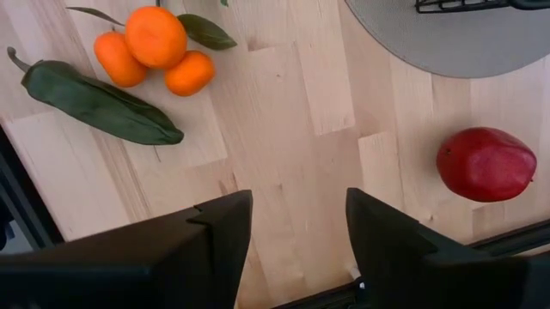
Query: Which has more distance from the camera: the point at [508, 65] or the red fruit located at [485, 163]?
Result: I think the point at [508, 65].
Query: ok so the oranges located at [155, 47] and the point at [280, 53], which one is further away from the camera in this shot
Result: The point at [280, 53] is the more distant one.
